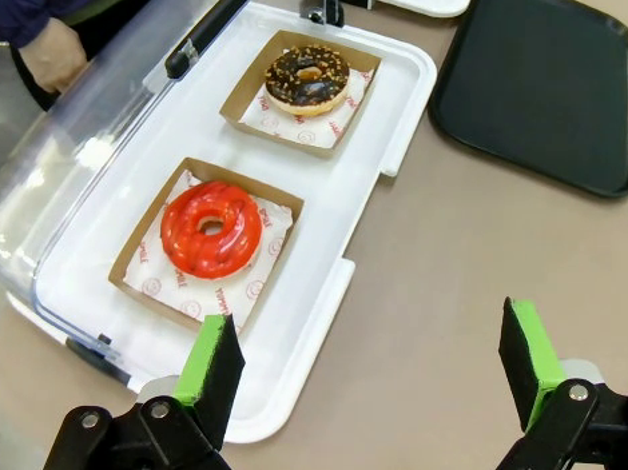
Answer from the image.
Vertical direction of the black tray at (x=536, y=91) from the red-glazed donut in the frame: up
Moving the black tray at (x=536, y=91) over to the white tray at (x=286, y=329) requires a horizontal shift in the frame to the left.
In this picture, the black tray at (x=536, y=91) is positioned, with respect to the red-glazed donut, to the right.
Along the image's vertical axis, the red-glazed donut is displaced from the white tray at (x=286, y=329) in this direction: up.
